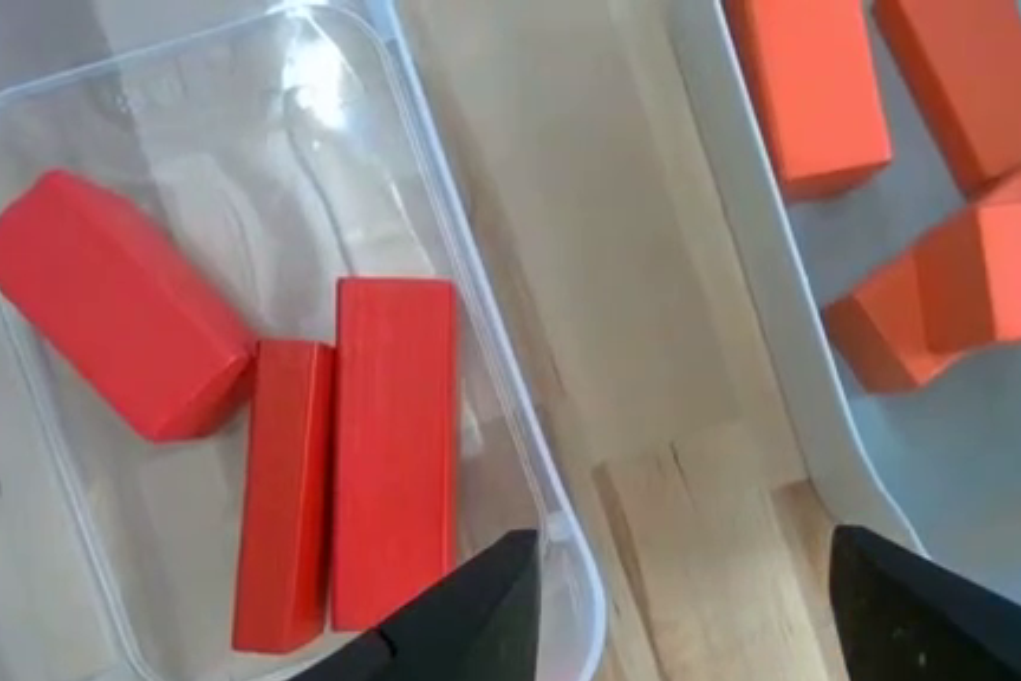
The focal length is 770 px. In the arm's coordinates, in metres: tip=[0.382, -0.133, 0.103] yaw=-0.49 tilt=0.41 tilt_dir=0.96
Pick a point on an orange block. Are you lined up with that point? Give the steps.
Orange block: pixel (967, 55)
Where the gripper would land: (639, 511)
Offset right in the image ≈ 0.089 m
Offset up in the image ≈ 0.126 m
Image right, in the arm's axes = (cos(yaw), sin(yaw)) = (cos(-0.49), sin(-0.49)) = (0.882, -0.471)
Image up, in the arm's axes = (-sin(yaw), cos(yaw)) = (0.471, 0.882)
Move = offset right × image right + offset up × image up = 0.089 × (0.882, -0.471) + 0.126 × (0.471, 0.882) = (0.138, 0.069) m
Target = tip + move = (0.382, -0.133) + (0.138, 0.069) = (0.520, -0.064) m
Distance to move = √(0.138² + 0.069²) = 0.154 m
Lined up (within 0.02 m)? 0.154 ≥ 0.02, so no
